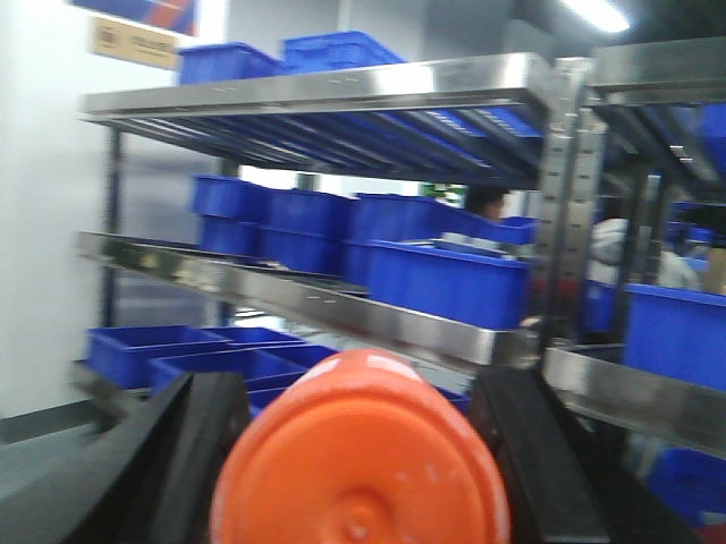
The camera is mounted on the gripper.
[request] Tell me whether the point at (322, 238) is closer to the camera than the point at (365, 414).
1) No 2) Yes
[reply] 1)
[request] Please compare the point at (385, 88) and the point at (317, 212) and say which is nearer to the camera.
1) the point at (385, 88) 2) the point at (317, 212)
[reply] 1)
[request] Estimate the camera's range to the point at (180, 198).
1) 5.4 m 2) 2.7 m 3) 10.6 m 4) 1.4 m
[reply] 2)
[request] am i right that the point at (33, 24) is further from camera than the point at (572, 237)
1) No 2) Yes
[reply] 2)
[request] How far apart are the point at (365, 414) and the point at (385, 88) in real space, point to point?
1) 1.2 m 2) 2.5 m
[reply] 1)
